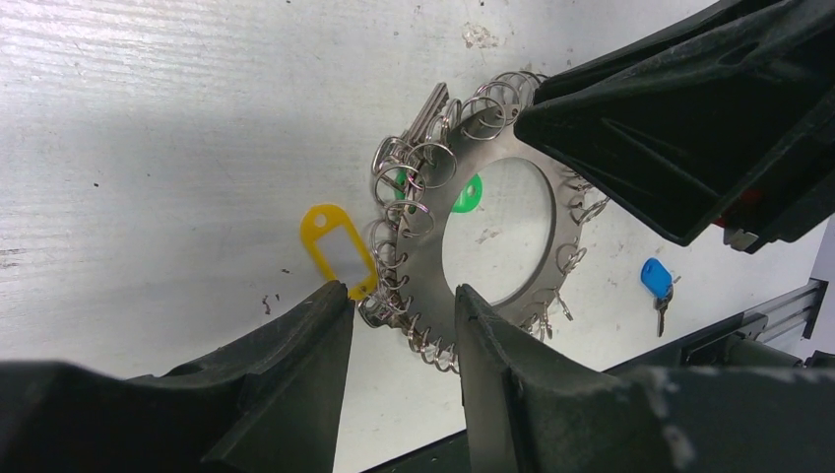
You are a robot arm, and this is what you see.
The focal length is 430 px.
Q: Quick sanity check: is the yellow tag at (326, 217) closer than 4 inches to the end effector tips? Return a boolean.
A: True
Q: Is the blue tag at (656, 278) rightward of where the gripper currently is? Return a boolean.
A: True
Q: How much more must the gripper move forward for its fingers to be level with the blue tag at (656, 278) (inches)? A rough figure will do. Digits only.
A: 5
